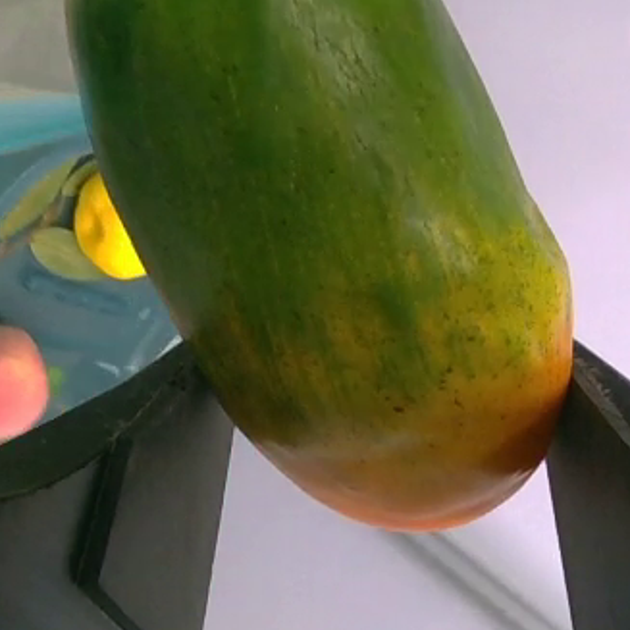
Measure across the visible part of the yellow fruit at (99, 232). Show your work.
Actual size ≈ 6.9 cm
Opposite edges: (79, 190), (122, 281)
Apparent size = sqrt((122 - 79)^2 + (281 - 190)^2) = 101 px
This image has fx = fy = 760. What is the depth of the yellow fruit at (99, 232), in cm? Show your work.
Depth = focal length * actual size / apparent size = 760 * 6.9 / 101 = 51.9 cm
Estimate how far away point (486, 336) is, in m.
0.099
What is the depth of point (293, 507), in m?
0.723
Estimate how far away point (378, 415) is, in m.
0.101
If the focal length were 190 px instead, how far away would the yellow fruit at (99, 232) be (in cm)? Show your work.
Depth = focal length * actual size / apparent size = 190 * 6.9 / 101 = 13.0 cm
